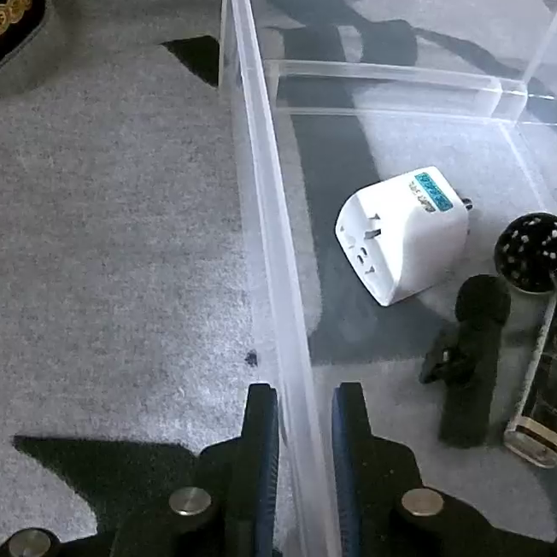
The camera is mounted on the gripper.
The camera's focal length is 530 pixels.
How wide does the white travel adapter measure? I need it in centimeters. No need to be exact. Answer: 4cm.
